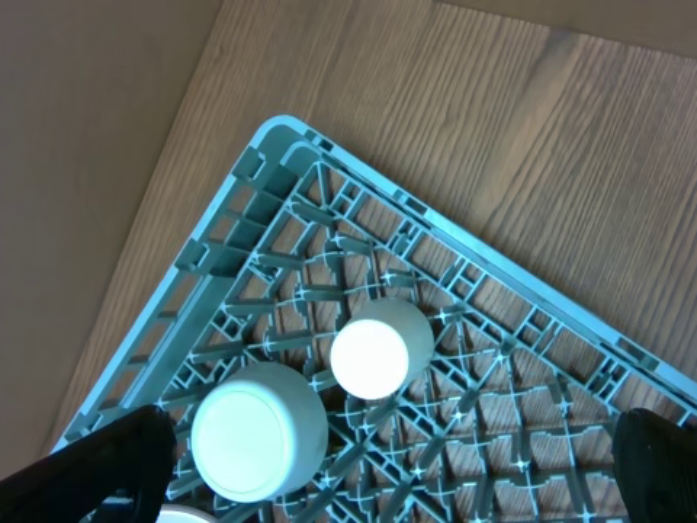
Looking down the gripper's axis, the fingertips are behind the white cup at x=385, y=342 by 0.21 m.
